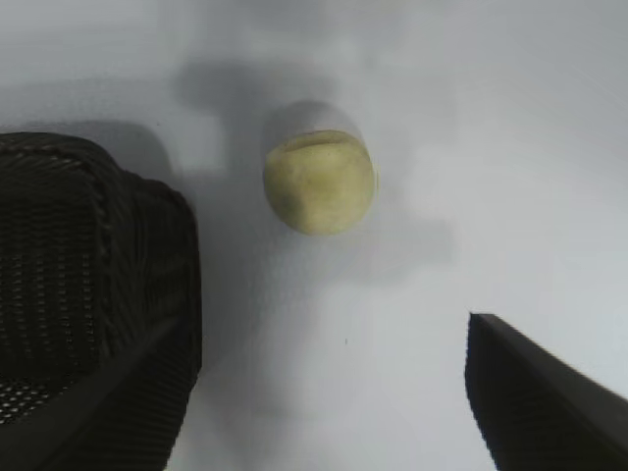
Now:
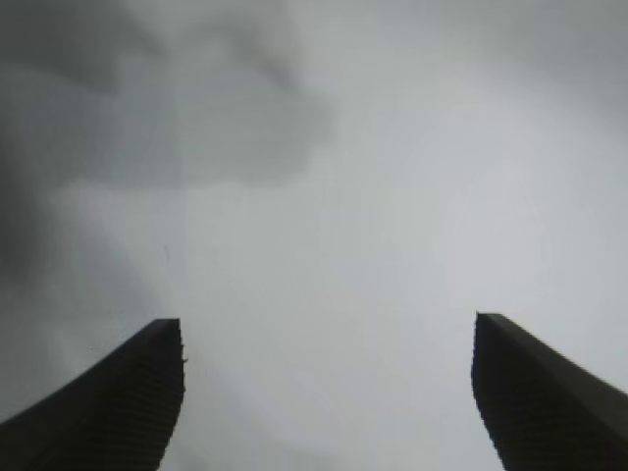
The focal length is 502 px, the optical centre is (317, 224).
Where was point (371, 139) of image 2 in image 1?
[541, 163]
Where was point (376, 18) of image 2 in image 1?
[554, 50]
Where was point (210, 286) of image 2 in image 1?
[362, 294]
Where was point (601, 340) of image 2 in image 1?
out of view
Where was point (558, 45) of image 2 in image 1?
out of view
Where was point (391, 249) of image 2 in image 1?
[557, 280]
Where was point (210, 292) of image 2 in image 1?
[361, 301]
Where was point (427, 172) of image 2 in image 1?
[604, 200]
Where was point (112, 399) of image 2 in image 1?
on the gripper
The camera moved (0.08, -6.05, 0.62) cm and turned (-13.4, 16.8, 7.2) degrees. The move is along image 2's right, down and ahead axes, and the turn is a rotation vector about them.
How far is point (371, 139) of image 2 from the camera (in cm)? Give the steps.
Match in image 1: (541, 163)
Lens distortion: small
Corrected for the turn = (541, 163) rotated by (13.4, -16.8, -7.2) degrees = (372, 29)
Disparity in y = 29 - 139 = -110 px
Pixels from centre = 29 - 224 = -195 px
Depth = (focal length · move down - pixels from centre · move ahead) / disparity = (502 · (-6.05) - (-195) · 0.62) / (-110) = (-3037.1 - (-120.9)) / (-110) = -2916.2 / (-110) = 26.5 cm
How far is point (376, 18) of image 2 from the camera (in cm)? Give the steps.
Match in image 1: (554, 50)
Lens distortion: small
Corrected for the turn = (554, 50) rotated by (13.4, -16.8, -7.2) degrees = (378, -95)
Disparity in y = -95 - 18 = -113 px
Pixels from centre = -95 - 224 = -319 px
Depth = (focal length · move down - pixels from centre · move ahead) / disparity = (502 · (-6.05) - (-319) · 0.62) / (-113) = (-3037.1 - (-197.78)) / (-113) = -2839.32 / (-113) = 25.1 cm
